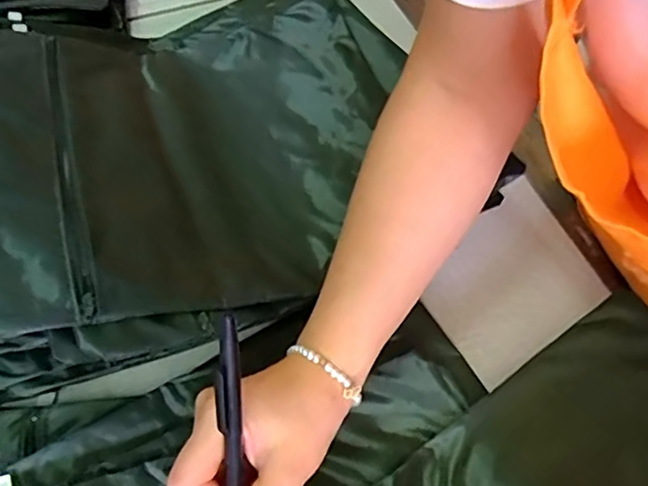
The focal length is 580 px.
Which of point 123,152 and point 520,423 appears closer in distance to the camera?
point 520,423

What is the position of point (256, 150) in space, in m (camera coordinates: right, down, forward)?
(-0.053, -0.069, 0.435)

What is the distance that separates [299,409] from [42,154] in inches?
9.35

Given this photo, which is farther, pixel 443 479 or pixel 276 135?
pixel 276 135

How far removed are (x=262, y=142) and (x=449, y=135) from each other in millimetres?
157

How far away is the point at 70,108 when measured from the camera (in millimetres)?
406

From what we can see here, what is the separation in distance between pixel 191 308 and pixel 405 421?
0.487 feet

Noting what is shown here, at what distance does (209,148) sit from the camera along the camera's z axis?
42.9 cm

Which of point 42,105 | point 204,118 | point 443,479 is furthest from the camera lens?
point 204,118

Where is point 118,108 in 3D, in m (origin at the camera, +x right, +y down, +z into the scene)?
(-0.154, -0.100, 0.425)

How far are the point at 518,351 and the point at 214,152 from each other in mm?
259

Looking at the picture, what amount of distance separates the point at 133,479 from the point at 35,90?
275 millimetres

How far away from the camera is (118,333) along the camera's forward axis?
1.037ft

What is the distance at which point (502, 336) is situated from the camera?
1.342 ft

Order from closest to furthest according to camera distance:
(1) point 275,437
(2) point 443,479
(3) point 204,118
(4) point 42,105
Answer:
(1) point 275,437
(2) point 443,479
(4) point 42,105
(3) point 204,118

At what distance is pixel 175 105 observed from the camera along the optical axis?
452 millimetres

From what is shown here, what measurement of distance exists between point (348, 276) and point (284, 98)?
188mm

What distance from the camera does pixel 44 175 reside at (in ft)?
1.193

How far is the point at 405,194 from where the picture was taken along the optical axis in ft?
1.133

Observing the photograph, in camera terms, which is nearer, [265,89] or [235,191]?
[235,191]

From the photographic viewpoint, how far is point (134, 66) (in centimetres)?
47.6

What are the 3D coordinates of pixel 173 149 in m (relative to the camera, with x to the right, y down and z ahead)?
(-0.111, -0.068, 0.419)

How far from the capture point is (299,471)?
0.300 meters
